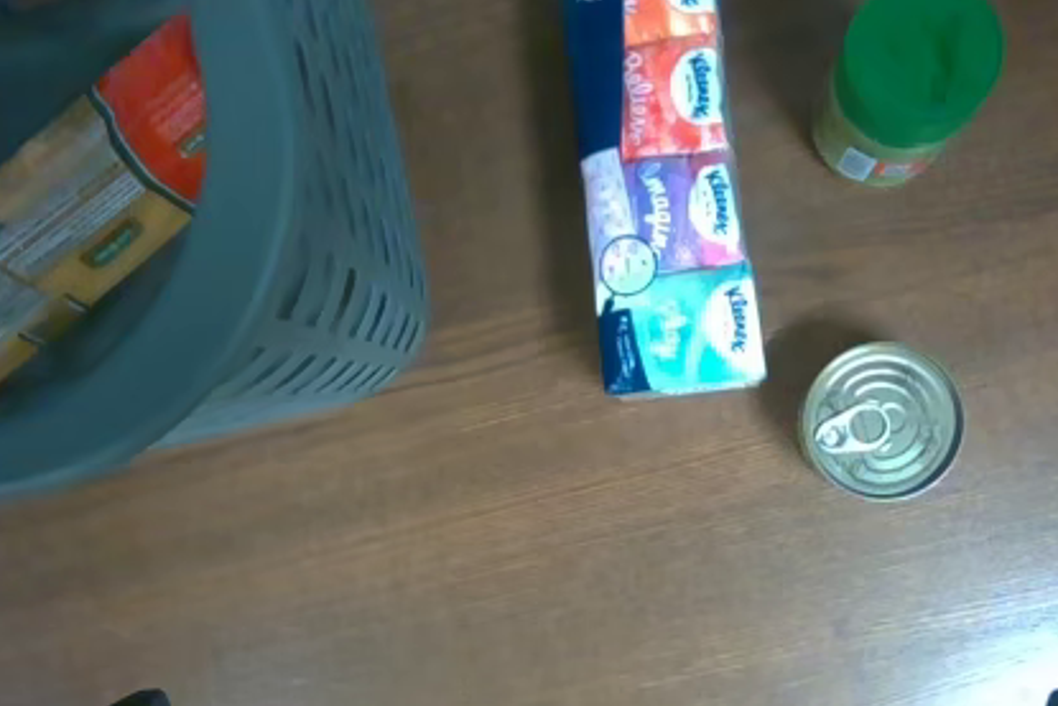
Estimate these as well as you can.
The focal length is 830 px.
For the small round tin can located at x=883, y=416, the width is 75 millimetres.
